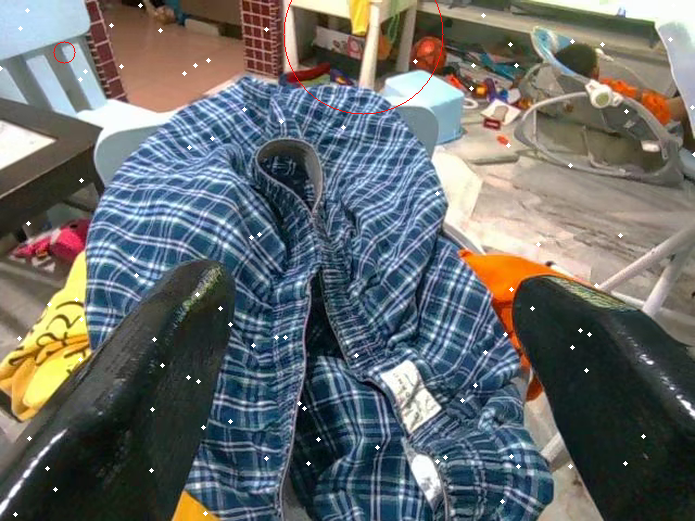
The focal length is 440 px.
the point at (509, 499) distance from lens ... 7.1 in
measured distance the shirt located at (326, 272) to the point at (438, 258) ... 3.4 in
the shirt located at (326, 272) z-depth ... 11.4 in
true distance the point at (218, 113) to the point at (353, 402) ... 12.5 in
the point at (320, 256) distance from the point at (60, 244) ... 42.0 in
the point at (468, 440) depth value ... 8.2 in
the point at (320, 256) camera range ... 11.2 in
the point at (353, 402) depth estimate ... 9.8 in
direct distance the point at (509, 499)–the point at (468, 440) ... 1.3 in
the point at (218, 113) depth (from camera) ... 17.1 in
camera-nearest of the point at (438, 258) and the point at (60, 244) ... the point at (438, 258)
